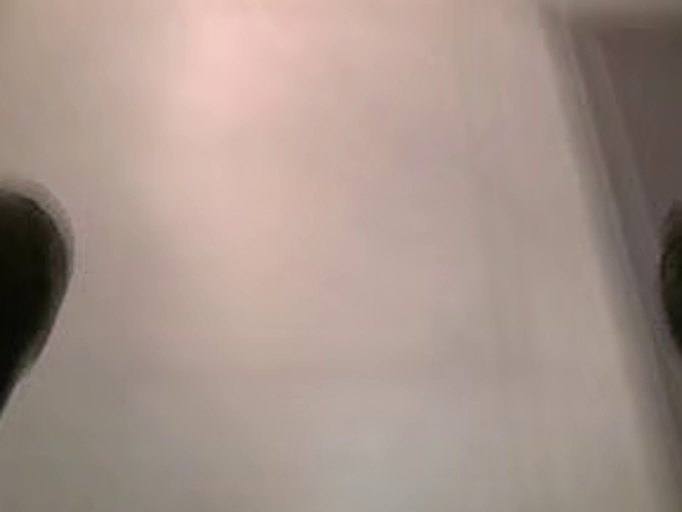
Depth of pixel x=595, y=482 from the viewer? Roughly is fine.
89 centimetres
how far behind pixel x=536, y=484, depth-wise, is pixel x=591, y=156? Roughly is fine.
19 centimetres
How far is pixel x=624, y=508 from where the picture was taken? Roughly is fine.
88 centimetres
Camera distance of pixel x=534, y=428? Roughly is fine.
91 centimetres
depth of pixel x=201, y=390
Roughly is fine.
92 centimetres
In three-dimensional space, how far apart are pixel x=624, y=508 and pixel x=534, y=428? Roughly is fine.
10 centimetres
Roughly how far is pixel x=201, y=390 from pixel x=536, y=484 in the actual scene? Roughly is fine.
31 centimetres
